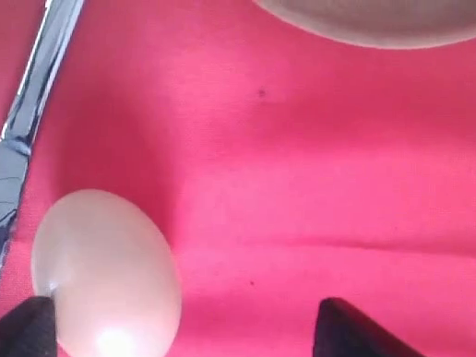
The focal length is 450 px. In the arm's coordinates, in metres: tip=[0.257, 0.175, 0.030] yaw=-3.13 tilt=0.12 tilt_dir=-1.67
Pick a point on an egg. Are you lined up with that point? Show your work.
Egg: pixel (106, 282)
Going straight down, the gripper lands at: (186, 292)
Gap right in the image ≈ -0.023 m
Gap up in the image ≈ 0.008 m
Image right, in the arm's axes = (cos(yaw), sin(yaw)) = (cos(-3.13), sin(-3.13)) = (-1.000, -0.012)
Image up, in the arm's axes = (-sin(yaw), cos(yaw)) = (0.012, -1.000)
Move = gap right × image right + gap up × image up = -0.023 × (-1.000, -0.012) + 0.008 × (0.012, -1.000) = (0.023, -0.008) m
Target = tip + move = (0.257, 0.175) + (0.023, -0.008) = (0.280, 0.167) m
Length of the move = √(0.023² + (-0.008)²) = 0.024 m
Lined up (within 0.02 m)? 0.024 ≥ 0.02, so no
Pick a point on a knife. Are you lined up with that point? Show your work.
Knife: pixel (1, 194)
Going straight down, the gripper lands at: (186, 292)
Gap right in the image ≈ -0.062 m
Gap up in the image ≈ 0.027 m
Image right, in the arm's axes = (cos(yaw), sin(yaw)) = (cos(-3.13), sin(-3.13)) = (-1.000, -0.012)
Image up, in the arm's axes = (-sin(yaw), cos(yaw)) = (0.012, -1.000)
Move = gap right × image right + gap up × image up = -0.062 × (-1.000, -0.012) + 0.027 × (0.012, -1.000) = (0.062, -0.026) m
Target = tip + move = (0.257, 0.175) + (0.062, -0.026) = (0.319, 0.149) m
Length of the move = √(0.062² + (-0.026)²) = 0.067 m
Lined up (within 0.02 m)? 0.067 ≥ 0.02, so no
